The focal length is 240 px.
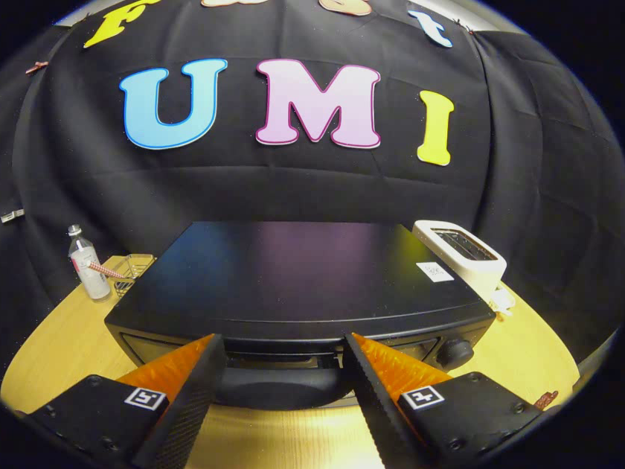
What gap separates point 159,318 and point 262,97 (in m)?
0.650

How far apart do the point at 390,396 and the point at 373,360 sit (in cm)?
3.4

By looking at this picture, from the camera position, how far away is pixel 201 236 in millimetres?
274

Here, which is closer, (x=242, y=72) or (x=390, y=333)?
(x=390, y=333)

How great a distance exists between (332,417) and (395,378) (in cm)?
22.0

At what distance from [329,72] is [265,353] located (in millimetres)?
756

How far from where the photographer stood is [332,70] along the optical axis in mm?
553

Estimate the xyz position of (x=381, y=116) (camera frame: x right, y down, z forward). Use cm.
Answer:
(22.0, -41.1, 64.4)

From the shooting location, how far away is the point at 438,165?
753mm

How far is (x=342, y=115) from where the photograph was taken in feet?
2.042

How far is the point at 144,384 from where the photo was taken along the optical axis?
0.213ft

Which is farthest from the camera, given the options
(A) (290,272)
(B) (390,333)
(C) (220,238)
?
(C) (220,238)

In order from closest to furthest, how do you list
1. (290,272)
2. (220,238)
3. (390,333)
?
(390,333) < (290,272) < (220,238)

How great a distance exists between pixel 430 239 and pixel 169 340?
1.425 ft

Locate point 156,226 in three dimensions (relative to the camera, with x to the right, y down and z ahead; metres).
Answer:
(-0.451, -0.030, 0.607)

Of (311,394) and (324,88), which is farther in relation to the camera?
(324,88)

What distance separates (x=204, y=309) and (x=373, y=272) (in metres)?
0.151

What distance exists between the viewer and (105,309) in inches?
13.37

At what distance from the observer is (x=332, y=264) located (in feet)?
0.758

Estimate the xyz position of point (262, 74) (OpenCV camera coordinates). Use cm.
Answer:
(-11.9, -51.0, 52.2)

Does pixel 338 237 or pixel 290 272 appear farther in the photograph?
pixel 338 237

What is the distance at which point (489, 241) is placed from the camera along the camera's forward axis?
2.904 feet

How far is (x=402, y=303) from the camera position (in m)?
0.177
